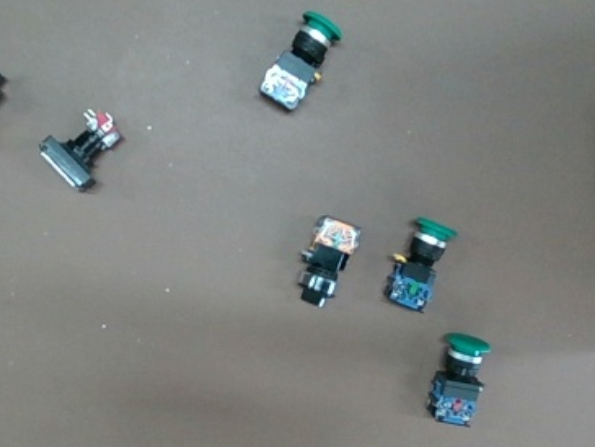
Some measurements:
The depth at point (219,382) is five hundred seventy-three millimetres.
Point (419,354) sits five hundred ninety-one millimetres from the camera.
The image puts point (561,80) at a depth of five hundred ninety-two millimetres.
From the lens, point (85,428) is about five hundred sixty-two millimetres away.
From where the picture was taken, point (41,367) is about five hundred fifty-five millimetres away.
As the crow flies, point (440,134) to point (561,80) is one hundred sixteen millimetres.
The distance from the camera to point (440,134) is five hundred eighty-three millimetres.
